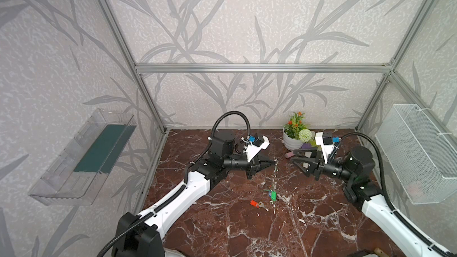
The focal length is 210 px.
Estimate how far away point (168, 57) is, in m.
0.951
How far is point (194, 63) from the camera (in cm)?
97.1
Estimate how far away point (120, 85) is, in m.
0.898
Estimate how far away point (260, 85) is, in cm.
107.4
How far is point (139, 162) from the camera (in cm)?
105.0
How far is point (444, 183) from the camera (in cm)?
61.5
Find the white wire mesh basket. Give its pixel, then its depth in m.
(427, 167), 0.652 m
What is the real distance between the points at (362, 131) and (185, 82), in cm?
106.7
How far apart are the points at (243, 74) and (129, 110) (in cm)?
56.8
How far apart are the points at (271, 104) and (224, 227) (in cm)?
69.0
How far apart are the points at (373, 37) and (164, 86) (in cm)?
100.2
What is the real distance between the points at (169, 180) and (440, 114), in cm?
116.3
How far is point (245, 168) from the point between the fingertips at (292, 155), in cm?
16.2
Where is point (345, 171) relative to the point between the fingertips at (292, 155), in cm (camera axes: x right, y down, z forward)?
14.8, 4.3, -6.3
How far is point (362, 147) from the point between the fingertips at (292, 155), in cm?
20.7
